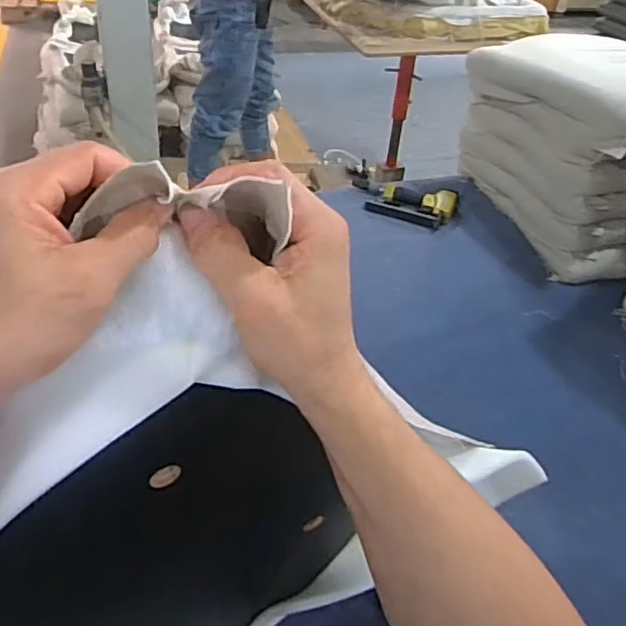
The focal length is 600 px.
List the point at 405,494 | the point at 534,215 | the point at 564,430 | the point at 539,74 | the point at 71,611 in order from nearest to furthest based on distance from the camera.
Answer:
the point at 405,494, the point at 71,611, the point at 564,430, the point at 539,74, the point at 534,215

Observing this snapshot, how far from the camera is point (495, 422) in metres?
1.008

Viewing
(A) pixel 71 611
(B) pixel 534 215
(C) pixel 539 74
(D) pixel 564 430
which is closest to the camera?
(A) pixel 71 611

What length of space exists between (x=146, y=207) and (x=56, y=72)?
7.945 feet

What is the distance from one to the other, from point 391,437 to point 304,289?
10.0cm

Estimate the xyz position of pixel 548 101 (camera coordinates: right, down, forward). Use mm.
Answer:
(470, -419, 1117)

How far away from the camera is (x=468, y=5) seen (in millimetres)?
1575

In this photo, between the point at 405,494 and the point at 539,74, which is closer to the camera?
the point at 405,494

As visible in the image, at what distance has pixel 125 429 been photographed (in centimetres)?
33.0

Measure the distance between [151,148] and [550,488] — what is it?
4.527 feet

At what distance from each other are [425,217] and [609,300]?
418 mm

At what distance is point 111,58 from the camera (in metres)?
1.572

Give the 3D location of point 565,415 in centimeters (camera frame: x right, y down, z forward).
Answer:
(40.6, 15.7, 99.5)

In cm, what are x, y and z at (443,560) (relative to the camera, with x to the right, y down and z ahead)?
(7.4, 13.2, 36.4)

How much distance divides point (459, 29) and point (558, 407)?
1.205 meters

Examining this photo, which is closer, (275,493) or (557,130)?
(275,493)

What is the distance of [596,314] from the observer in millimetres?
1146

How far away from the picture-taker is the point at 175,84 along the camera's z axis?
8.195 ft

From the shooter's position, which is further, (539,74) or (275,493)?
(539,74)

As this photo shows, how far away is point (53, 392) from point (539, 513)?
77.2cm

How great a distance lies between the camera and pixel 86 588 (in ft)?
2.325

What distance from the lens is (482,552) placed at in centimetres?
37.0

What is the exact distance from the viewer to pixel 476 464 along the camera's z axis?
25.73 inches
